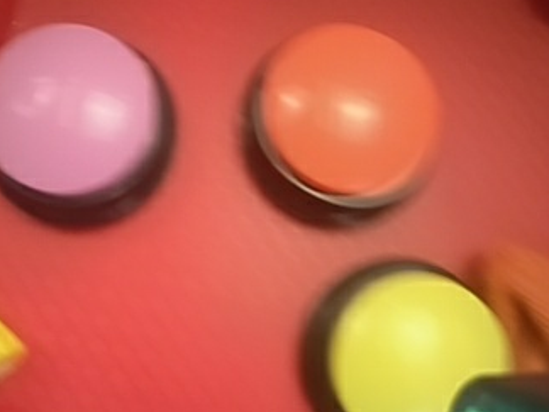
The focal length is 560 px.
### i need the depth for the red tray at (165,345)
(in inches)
Somewhere near 9.7 inches.

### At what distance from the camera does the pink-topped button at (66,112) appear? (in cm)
Looks like 22.1 centimetres.

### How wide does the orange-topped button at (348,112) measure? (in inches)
Close to 3.2 inches.

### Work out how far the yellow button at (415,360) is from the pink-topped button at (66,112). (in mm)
Roughly 171 millimetres.

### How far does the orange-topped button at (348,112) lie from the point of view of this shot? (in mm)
The depth is 231 millimetres.

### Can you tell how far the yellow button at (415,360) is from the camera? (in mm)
Maybe 222 millimetres.

